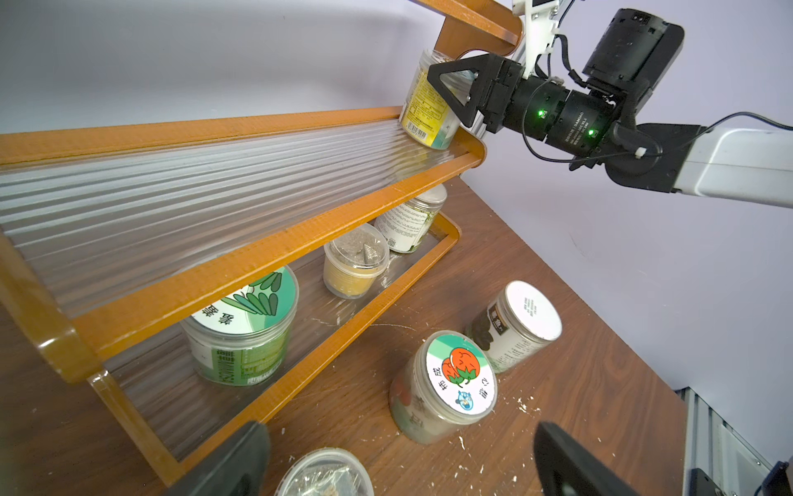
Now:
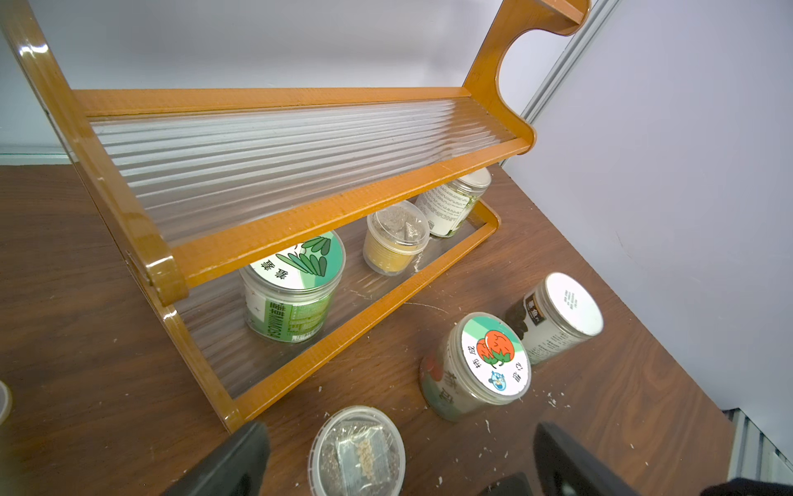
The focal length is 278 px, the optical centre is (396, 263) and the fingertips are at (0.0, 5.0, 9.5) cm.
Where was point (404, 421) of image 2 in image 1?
[376, 452]
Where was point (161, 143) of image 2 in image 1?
[69, 191]
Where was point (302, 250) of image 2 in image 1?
[249, 289]
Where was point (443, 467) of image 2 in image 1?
[419, 493]
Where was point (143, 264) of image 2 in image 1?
[34, 344]
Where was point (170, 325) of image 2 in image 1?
[100, 388]
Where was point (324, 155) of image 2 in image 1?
[267, 187]
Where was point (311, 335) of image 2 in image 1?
[270, 374]
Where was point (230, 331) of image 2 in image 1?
[177, 381]
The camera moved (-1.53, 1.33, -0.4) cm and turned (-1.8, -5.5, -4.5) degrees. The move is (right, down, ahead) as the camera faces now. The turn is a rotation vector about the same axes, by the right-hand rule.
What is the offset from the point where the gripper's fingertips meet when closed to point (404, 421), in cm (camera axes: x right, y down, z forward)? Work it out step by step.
Match in image 1: (376, 452)
Lens distortion: small, but non-square pixels can throw off triangulation
Depth ≈ 28.6 cm
Right of the camera ≈ 0.8 cm
Down from the camera ≈ 15.1 cm
Offset = (right, down, depth) − fingertips = (0.8, 15.1, 28.6) − (0.0, 5.0, 9.5) = (0.8, 10.1, 19.1) cm
Would the fingertips close on that exact spot? no
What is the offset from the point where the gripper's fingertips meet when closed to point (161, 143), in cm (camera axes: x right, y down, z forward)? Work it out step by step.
Match in image 1: (69, 191)
Lens distortion: small
Without the rotation = (69, 191) rotated by (1.8, 5.5, 4.5) degrees = (130, 167)
Shift in x = 130 − 161 = -31 px
Pixels from centre = 130 − 396 = -266 px
Depth = (focal length × move right − pixels from centre × move ahead) / shift = (278 × (-1.53) − (-266) × (-0.4)) / (-31) = (-425.34 − 106.4) / (-31) = -531.74 / (-31) = 17.2 cm
Right of the camera ≈ -14.6 cm
Down from the camera ≈ -7.0 cm
Offset = (right, down, depth) − fingertips = (-14.6, -7.0, 17.2) − (0.0, 5.0, 9.5) = (-14.6, -12.0, 7.7) cm
Would the fingertips close on that exact spot? no
